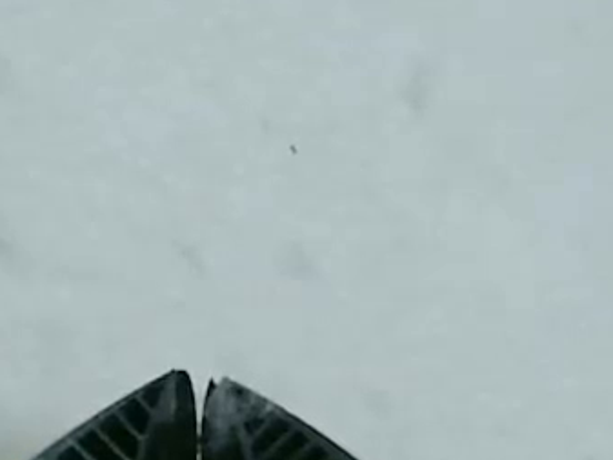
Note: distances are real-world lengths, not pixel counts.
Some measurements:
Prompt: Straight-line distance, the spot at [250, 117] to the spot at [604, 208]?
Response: around 0.095m

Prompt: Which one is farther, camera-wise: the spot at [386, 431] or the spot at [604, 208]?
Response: the spot at [604, 208]

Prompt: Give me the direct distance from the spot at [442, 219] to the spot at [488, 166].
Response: around 0.021m

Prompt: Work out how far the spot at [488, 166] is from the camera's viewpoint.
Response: around 0.215m

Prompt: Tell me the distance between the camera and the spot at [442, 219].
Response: around 0.206m

